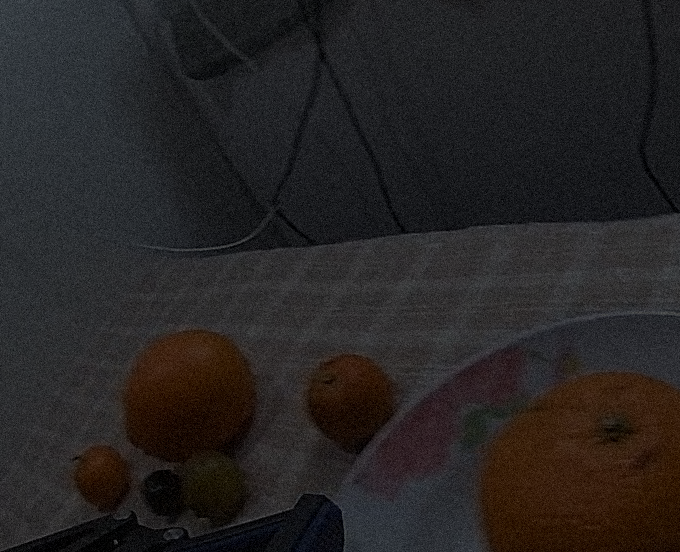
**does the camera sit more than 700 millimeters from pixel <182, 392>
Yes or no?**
no

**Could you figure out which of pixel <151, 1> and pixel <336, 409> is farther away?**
pixel <151, 1>

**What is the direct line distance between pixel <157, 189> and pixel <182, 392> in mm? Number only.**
390

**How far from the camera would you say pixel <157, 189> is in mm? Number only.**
631

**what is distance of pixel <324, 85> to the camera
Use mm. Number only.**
539

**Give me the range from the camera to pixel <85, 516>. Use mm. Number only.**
350

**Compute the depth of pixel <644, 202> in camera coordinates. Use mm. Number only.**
434

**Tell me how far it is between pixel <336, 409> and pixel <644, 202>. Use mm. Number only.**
322

